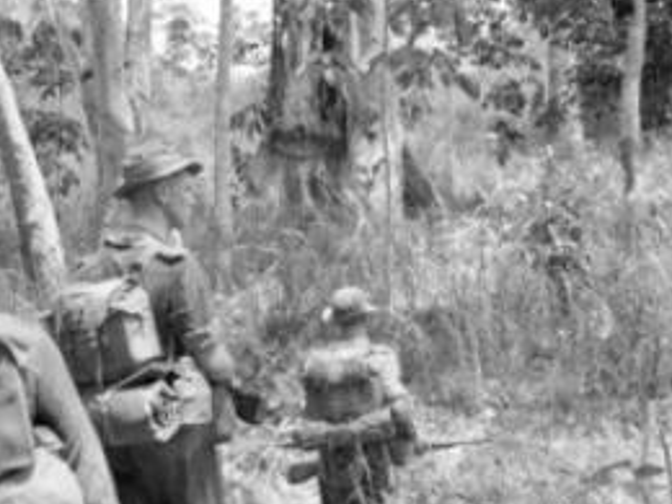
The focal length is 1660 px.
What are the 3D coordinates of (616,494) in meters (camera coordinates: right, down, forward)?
(1.01, 0.87, 5.93)

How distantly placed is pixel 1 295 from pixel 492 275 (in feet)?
11.6

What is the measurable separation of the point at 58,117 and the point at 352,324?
11.4m

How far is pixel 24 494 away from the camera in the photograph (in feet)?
10.00

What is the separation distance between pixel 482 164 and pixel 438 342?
10683mm

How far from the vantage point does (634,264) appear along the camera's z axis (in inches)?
416

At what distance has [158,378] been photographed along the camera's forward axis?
5.40 m

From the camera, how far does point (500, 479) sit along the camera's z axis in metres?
6.77

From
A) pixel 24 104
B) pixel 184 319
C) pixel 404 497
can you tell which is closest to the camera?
pixel 184 319

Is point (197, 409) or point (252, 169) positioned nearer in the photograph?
point (197, 409)

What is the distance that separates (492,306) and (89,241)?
5289 mm

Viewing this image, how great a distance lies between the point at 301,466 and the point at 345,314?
65 cm

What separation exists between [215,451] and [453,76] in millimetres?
5462

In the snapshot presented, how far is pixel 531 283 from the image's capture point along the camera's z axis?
1059 centimetres

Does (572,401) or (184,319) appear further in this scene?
(572,401)

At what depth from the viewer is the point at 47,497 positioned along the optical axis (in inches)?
121

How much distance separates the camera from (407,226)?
41.5ft

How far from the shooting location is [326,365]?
21.0 feet

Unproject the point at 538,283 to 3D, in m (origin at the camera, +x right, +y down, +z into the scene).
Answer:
(1.30, 0.20, 10.54)

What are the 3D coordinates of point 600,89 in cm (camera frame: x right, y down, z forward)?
(338, -208, 2098)

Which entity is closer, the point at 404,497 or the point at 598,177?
the point at 404,497

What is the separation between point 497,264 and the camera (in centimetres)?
1081

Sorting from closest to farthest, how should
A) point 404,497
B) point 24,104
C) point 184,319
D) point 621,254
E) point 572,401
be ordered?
point 184,319 < point 404,497 < point 572,401 < point 621,254 < point 24,104
